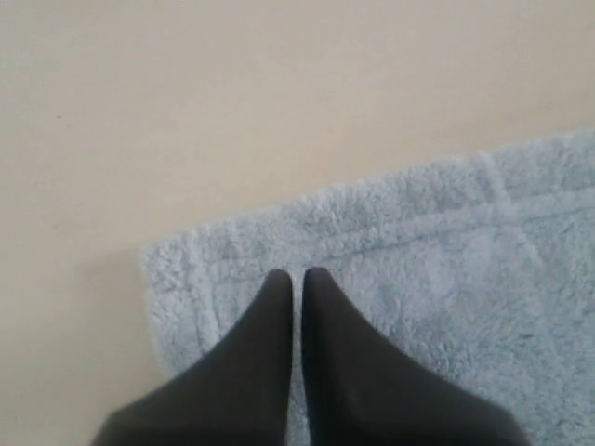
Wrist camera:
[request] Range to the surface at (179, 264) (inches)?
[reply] Roughly 6.6 in.
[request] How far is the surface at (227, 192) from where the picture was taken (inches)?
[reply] Depth: 6.8 in.
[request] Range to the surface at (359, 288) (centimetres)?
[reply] Depth: 15.5 cm.
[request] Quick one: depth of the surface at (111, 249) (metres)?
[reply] Approximately 0.172 m.
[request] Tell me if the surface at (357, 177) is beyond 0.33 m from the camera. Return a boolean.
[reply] false
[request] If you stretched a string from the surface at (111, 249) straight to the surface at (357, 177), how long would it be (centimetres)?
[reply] It comes to 9.6 cm.
